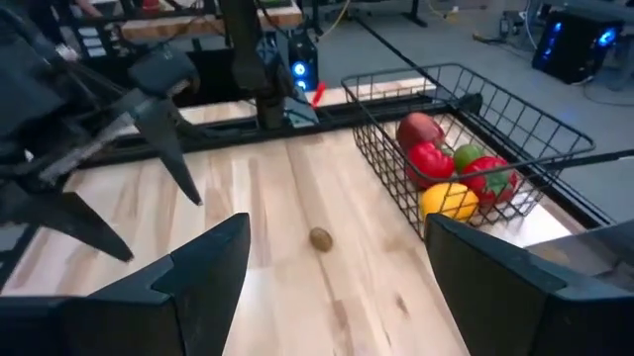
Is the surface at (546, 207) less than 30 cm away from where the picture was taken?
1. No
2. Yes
1
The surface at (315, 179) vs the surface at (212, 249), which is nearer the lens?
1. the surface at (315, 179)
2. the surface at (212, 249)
2
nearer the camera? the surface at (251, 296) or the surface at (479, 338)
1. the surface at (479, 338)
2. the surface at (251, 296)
1
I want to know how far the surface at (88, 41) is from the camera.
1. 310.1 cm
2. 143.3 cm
2
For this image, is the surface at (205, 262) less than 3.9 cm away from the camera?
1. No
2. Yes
1
